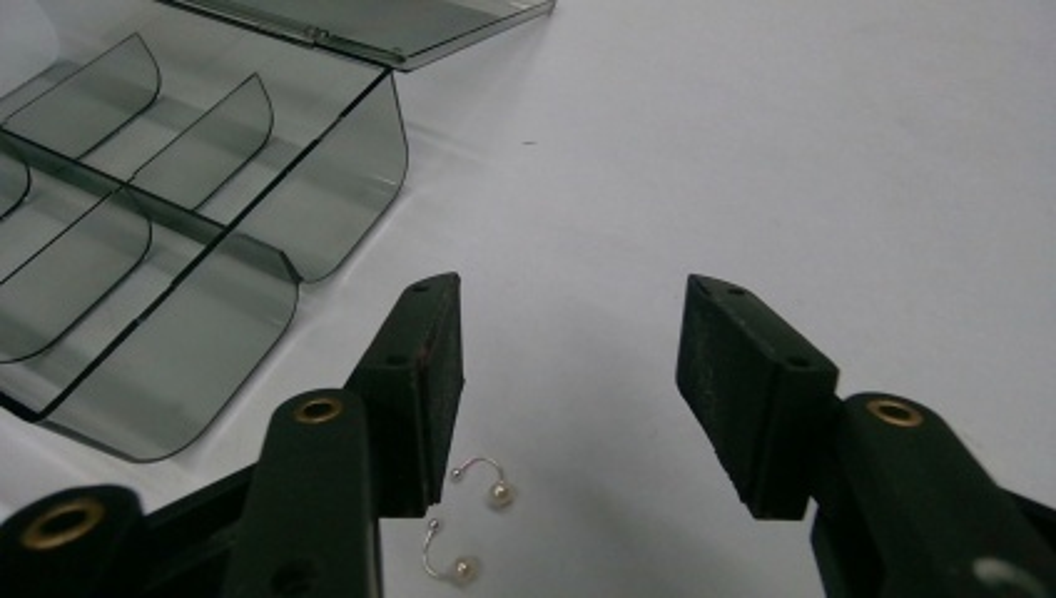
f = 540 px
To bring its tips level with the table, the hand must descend 1.7 inches.
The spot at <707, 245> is 0.0 inches above the table.
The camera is 5.7 inches above the table.
